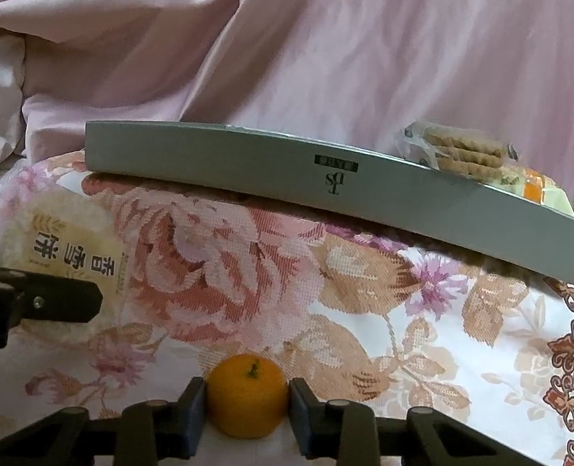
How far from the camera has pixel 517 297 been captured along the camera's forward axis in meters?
0.19

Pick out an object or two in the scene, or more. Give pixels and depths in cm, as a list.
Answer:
- small orange (246,396): 11.9 cm
- biscuit pack (459,153): 17.3 cm
- floral bedspread (398,324): 20.3 cm

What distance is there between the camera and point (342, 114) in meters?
0.47

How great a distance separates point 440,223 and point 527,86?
404 mm

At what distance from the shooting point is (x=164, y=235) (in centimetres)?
23.0

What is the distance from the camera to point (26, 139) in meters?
0.34

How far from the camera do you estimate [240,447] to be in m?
0.12

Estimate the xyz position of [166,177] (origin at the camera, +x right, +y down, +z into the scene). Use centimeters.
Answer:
(-7.6, -3.7, 23.3)

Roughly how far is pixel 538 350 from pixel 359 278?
0.13m

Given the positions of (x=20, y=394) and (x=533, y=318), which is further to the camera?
(x=533, y=318)

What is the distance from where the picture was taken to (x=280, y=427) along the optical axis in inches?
5.38

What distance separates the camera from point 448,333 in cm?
20.1

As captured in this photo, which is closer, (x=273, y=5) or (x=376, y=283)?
(x=376, y=283)

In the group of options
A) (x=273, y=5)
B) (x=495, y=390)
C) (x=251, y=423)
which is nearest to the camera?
(x=251, y=423)

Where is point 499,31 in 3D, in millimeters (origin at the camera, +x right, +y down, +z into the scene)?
(281, -276, 390)

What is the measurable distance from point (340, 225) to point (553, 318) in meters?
0.14

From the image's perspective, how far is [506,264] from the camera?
19.7cm

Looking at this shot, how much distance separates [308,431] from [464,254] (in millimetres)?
152
